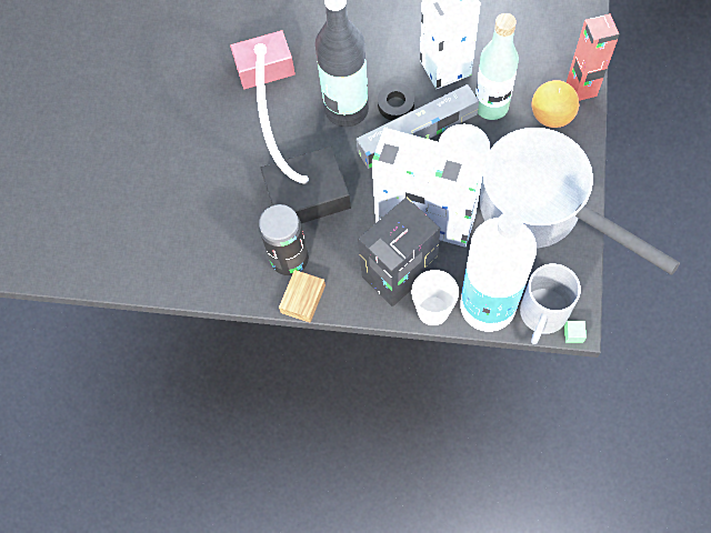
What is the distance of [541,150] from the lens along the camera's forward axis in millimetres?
1486

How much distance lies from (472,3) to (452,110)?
0.182m

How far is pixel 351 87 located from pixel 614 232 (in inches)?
18.46

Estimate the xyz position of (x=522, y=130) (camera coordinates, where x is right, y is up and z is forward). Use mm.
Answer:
(264, 215, 1432)

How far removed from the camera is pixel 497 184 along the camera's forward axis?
59.04 inches

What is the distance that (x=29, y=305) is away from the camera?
2423 millimetres

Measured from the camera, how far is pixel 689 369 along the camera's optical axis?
227.5cm

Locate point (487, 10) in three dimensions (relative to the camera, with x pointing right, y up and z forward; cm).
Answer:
(23.7, 46.1, 163.4)

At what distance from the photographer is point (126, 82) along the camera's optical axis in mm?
1610

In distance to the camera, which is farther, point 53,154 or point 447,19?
point 53,154

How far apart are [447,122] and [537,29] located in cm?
26.5

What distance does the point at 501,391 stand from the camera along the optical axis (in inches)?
89.66

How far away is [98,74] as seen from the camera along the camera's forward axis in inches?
63.72

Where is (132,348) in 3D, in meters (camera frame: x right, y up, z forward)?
(-0.570, -0.209, 2.367)

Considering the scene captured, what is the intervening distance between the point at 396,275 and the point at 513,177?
31.7 cm

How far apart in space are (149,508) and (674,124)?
1734 mm

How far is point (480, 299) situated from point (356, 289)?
0.234 metres

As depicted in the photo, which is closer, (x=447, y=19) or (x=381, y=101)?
(x=447, y=19)

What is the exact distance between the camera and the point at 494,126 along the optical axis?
1546 millimetres

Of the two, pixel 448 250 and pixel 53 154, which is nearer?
pixel 448 250

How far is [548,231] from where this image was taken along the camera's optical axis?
139.5 centimetres
